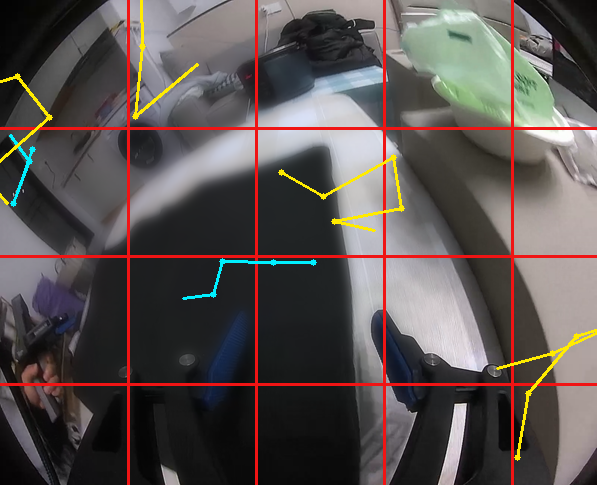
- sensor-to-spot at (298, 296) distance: 19.1 cm
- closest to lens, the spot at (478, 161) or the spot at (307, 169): the spot at (478, 161)
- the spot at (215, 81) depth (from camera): 130.5 cm
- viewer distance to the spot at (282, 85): 75.3 cm
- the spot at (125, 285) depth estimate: 29.8 cm
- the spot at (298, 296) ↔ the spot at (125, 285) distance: 31.5 cm
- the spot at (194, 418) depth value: 5.0 cm
